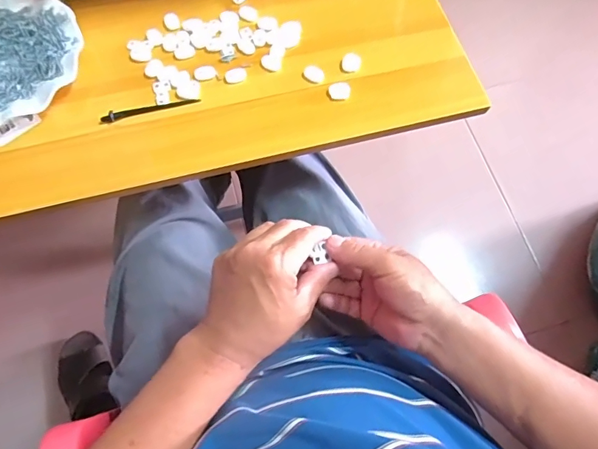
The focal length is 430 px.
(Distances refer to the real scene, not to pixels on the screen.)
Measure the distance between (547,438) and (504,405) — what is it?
36mm

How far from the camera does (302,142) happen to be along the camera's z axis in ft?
1.67

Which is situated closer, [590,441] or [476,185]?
[590,441]

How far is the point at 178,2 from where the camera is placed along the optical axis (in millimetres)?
529

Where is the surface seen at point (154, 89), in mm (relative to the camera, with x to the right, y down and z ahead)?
(-161, -151, 481)

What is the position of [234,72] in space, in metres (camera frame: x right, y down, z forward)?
(-0.074, -0.174, 0.489)

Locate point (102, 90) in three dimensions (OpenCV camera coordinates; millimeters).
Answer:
(-219, -149, 482)

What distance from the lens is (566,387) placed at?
1.048ft

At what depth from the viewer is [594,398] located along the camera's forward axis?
0.32 m

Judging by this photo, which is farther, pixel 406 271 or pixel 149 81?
pixel 149 81

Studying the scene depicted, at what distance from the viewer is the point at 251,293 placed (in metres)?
0.33

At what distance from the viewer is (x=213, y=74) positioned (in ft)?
1.60

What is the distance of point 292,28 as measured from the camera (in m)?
0.51

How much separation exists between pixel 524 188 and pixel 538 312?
28.1 centimetres

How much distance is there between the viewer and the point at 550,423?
0.32 metres

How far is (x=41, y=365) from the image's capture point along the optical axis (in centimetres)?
84.2

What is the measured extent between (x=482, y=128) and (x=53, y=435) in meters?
1.02

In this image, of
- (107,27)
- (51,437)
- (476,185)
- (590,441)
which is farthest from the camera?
(476,185)

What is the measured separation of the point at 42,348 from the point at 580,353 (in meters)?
1.10

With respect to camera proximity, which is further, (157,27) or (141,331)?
(157,27)

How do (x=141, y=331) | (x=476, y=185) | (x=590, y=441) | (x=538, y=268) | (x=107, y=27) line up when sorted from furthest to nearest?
(x=476, y=185) → (x=538, y=268) → (x=107, y=27) → (x=141, y=331) → (x=590, y=441)

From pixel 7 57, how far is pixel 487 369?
0.58 m

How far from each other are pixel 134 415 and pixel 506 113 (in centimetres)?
100.5
